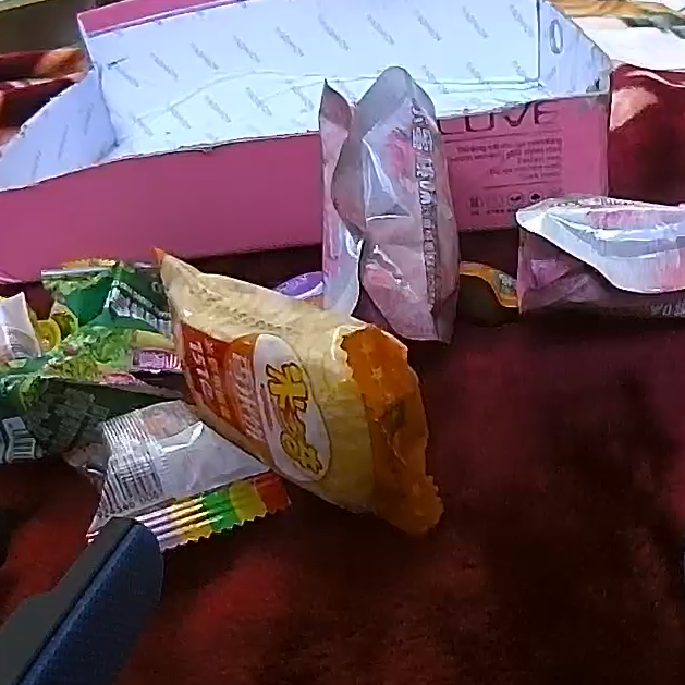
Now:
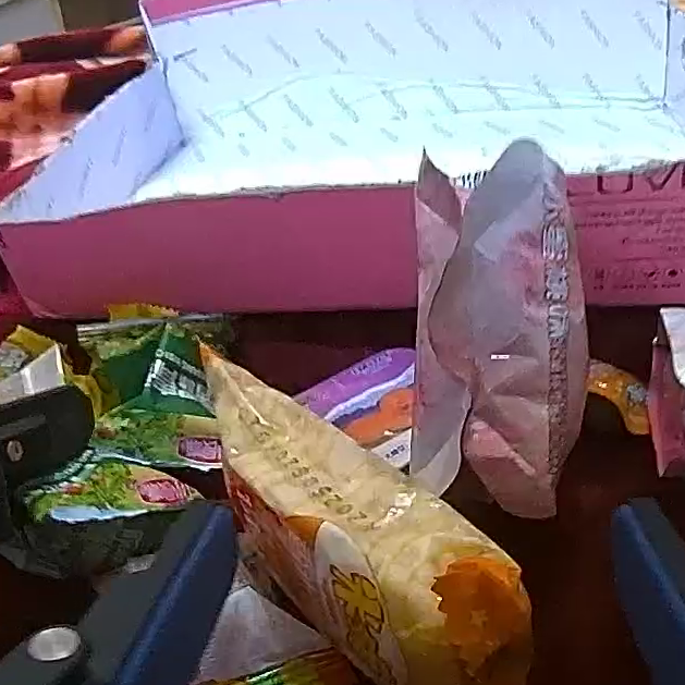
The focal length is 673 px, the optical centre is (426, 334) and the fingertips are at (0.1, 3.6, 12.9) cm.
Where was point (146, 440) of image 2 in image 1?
[105, 353]
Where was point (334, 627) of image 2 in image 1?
[270, 434]
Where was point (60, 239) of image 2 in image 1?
[22, 205]
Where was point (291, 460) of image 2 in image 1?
[232, 311]
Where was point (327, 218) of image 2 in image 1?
[253, 166]
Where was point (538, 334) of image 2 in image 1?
[412, 201]
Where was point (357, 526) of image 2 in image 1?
[285, 332]
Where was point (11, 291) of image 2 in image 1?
out of view
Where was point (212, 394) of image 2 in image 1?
[165, 291]
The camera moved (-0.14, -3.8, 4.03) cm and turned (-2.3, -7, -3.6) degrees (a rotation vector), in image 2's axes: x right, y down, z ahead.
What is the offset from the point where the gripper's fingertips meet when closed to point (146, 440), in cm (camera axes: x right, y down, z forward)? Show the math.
Same point in image 1: (105, 353)
Lens distortion: large, but it has little effect on this depth
Corrected for the turn = (105, 353) rotated by (2.3, 7, 3.6) degrees = (201, 309)
Parallax in y = 309 - 440 = -131 px
Pixels from centre = 309 - 334 = -25 px
Depth = (focal length * move down - pixels from centre * move ahead) / parallax = (673 * (-3.8) - (-25) * 4.03) / (-131) = (-2557.4 - (-100.75)) / (-131) = -2456.65 / (-131) = 18.8 cm
Right of the camera ≈ -8.4 cm
Down from the camera ≈ 3.2 cm
Offset = (right, down, depth) - fingertips = (-8.4, 3.2, 18.8) - (0.1, 3.6, 12.9) = (-8.5, -0.4, 5.9) cm
Between the fingers? no
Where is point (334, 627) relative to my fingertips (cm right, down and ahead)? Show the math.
Same point in image 1: (270, 434)
Lens distortion: too large to triangulate
Estimated depth ≈ 11.4 cm
Right of the camera ≈ -1.7 cm
Down from the camera ≈ 5.4 cm
Offset = (right, down, depth) - fingertips = (-1.7, 5.4, 11.4) - (0.1, 3.6, 12.9) = (-1.8, 1.8, -1.5) cm
Between the fingers? maybe
